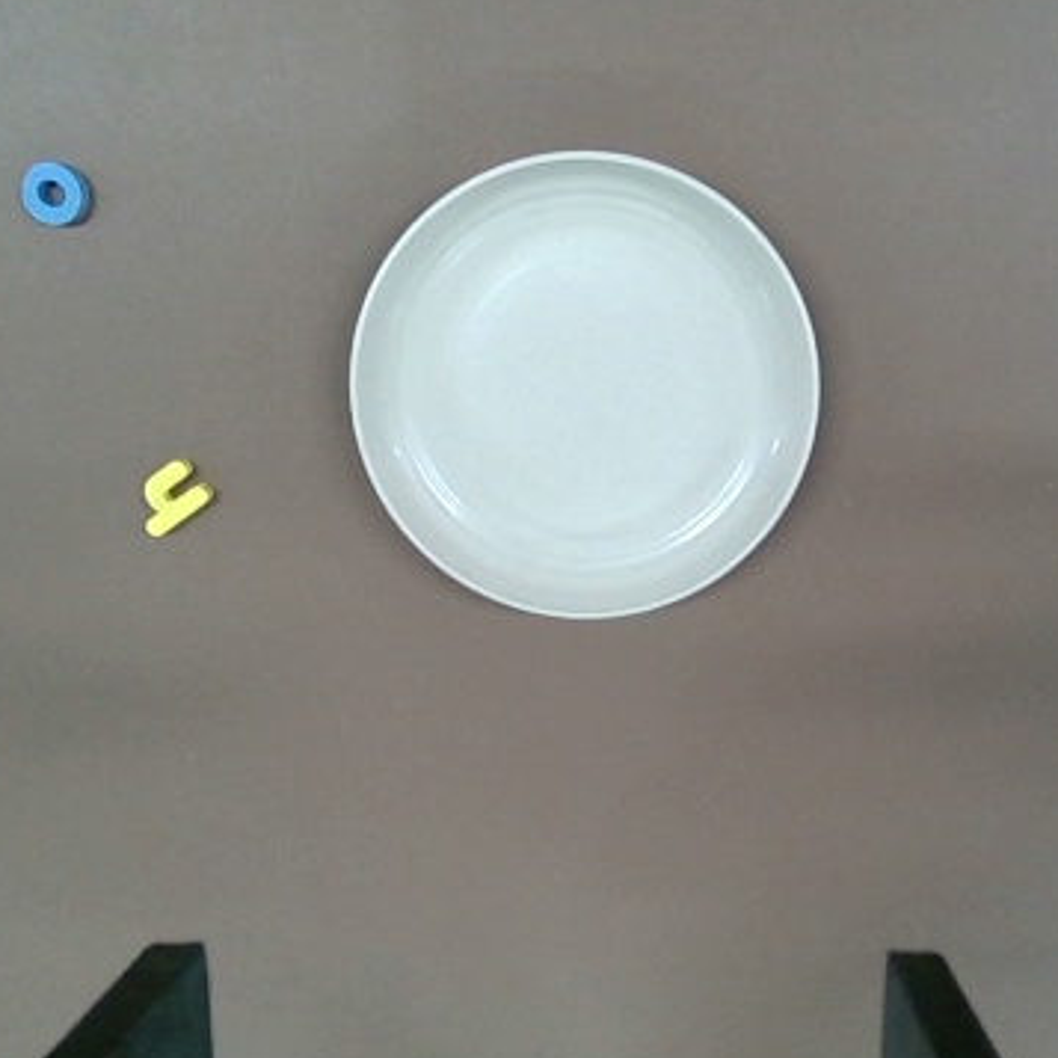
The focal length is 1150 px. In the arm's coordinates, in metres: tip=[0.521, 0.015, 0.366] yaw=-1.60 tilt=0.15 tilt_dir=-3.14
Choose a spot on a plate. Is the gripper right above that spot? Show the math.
Plate: at (582, 363)
Spot straight below the gripper: (595, 478)
Offset right in the picture ≈ -0.005 m
Offset up in the picture ≈ 0.052 m
Picture right, in the arm's axes = (cos(yaw), sin(yaw)) = (cos(-1.60), sin(-1.60)) = (-0.029, -1.000)
Picture up, in the arm's axes = (-sin(yaw), cos(yaw)) = (1.000, -0.029)
Move = offset right × picture right + offset up × picture up = -0.005 × (-0.029, -1.000) + 0.052 × (1.000, -0.029) = (0.052, 0.003) m
Goal = tip + move = (0.521, 0.015) + (0.052, 0.003) = (0.573, 0.018) m
Distance to move = √(0.052² + 0.003²) = 0.052 m
Lined up (within 0.02 m)? 0.052 ≥ 0.02, so no
